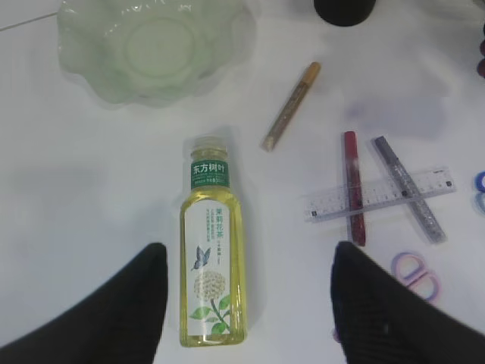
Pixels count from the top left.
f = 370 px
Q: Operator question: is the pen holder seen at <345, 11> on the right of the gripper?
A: Yes.
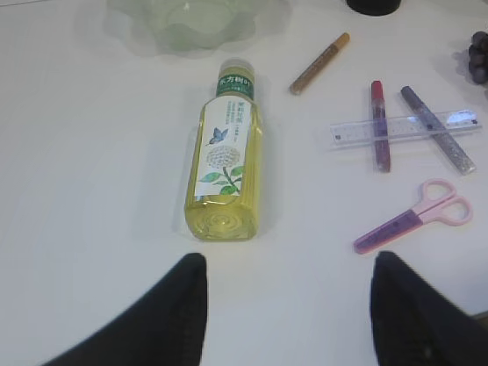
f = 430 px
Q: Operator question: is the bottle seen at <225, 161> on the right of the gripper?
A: No.
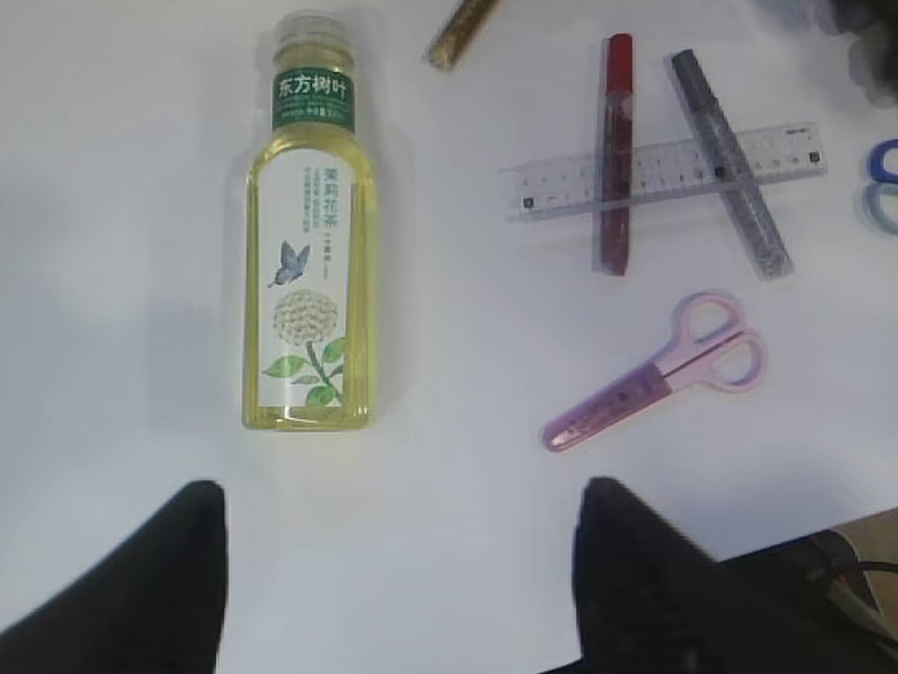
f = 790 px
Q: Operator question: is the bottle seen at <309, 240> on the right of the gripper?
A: No.
